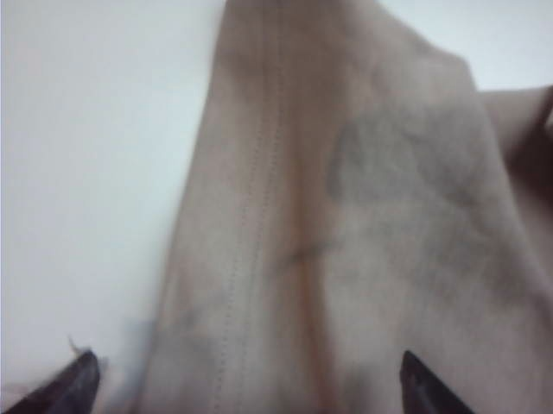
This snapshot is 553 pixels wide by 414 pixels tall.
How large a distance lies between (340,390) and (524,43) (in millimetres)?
147

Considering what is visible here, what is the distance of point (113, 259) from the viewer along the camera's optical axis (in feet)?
0.39

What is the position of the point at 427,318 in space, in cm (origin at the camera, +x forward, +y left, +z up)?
(13.1, -4.8, -3.7)

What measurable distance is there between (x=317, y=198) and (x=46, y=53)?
0.10 metres

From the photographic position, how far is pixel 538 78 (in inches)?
6.01

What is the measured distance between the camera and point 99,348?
11.7 cm

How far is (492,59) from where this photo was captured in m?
0.15

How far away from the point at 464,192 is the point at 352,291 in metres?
0.05

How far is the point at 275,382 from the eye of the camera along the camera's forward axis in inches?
4.80

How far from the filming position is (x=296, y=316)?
4.92 inches

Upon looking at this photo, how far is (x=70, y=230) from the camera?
0.391 feet

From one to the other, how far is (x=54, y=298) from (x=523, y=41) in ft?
0.62

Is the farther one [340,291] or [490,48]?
[490,48]

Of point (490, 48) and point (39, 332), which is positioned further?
point (490, 48)

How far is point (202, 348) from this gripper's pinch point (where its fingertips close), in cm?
2.9

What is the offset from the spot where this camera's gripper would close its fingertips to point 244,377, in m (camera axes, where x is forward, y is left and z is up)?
(0.025, 0.003, -0.014)

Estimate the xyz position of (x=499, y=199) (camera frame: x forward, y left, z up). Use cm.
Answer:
(13.5, -7.4, 0.3)

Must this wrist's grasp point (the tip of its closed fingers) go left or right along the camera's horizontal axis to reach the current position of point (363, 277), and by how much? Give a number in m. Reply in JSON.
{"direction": "right", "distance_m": 0.035}

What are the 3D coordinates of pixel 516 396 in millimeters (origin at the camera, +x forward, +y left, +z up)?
(131, -78, -63)

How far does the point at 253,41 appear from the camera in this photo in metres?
0.14

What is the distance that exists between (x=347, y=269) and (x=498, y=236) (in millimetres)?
55

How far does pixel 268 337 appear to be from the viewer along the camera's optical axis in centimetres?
12.3
